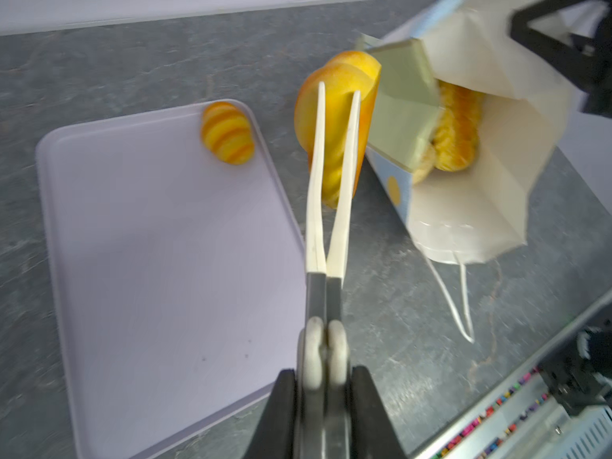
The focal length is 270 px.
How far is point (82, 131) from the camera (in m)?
0.354
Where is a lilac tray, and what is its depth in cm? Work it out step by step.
Location: (176, 258)
Edge pixels: (154, 111), (201, 430)
Size in the image = √((201 − 154)² + (430 − 111)²) = 322 px
True size ≈ 38.6 cm
Distance = focal length × true size / size in the image = 270 × 38.6 / 322 = 32.4 cm
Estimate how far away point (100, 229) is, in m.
0.320
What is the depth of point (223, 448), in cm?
27.6
